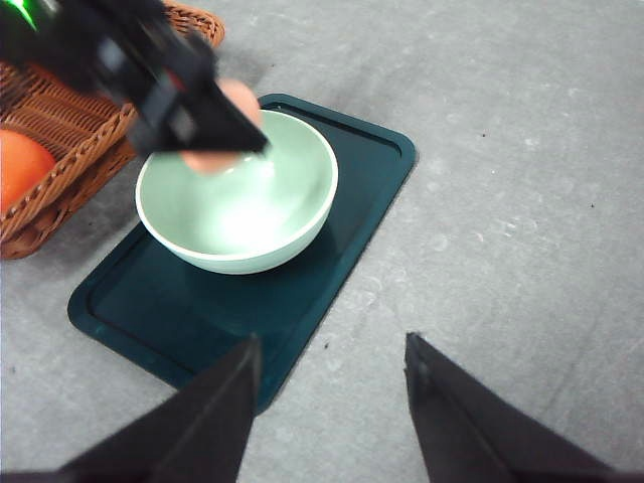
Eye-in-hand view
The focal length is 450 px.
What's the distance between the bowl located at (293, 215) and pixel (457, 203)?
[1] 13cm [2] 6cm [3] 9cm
1
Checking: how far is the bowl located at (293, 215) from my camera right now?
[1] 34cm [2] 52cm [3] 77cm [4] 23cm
1
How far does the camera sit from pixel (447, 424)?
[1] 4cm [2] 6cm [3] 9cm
3
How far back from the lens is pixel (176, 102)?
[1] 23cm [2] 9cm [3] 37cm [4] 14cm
1
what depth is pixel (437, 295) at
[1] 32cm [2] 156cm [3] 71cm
1
